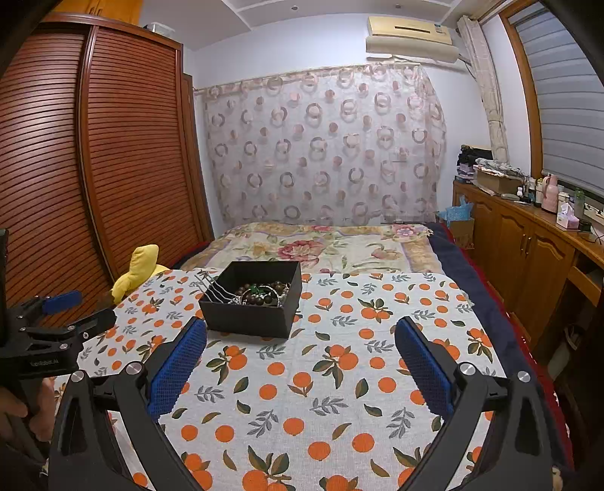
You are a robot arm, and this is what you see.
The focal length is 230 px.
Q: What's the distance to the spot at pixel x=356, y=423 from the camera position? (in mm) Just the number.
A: 181
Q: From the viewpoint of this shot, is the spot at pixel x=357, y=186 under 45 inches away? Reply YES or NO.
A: NO
